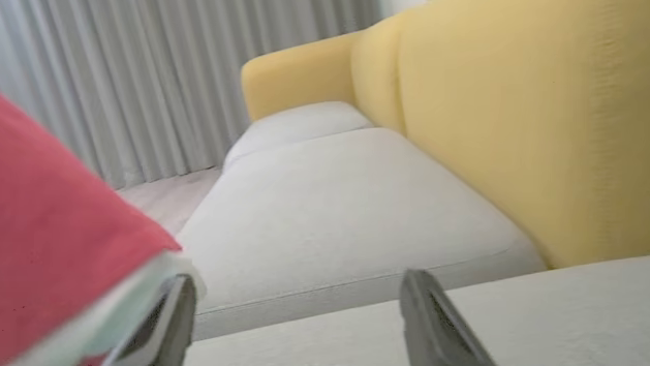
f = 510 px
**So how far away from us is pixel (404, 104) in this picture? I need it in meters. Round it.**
~1.60 meters

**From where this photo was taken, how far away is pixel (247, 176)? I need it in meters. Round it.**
~1.22 meters

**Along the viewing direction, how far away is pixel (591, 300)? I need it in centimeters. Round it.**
~40 centimeters

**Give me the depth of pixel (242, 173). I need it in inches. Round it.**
~51 inches

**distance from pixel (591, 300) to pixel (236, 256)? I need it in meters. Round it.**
~0.45 meters

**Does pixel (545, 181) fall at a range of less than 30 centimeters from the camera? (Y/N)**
N

